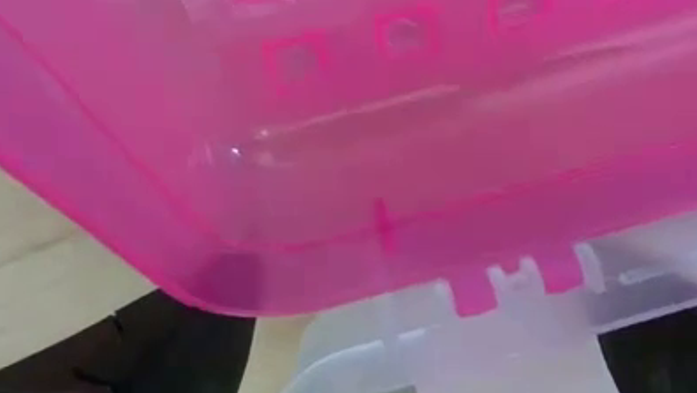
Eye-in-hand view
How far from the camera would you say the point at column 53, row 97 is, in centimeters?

11.0 centimeters

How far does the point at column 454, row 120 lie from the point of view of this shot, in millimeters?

114 millimeters

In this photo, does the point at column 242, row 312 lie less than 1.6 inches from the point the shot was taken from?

no

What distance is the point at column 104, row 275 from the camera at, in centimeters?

12.0 centimeters

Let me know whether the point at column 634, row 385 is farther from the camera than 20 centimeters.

no

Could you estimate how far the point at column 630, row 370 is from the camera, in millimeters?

87 millimeters

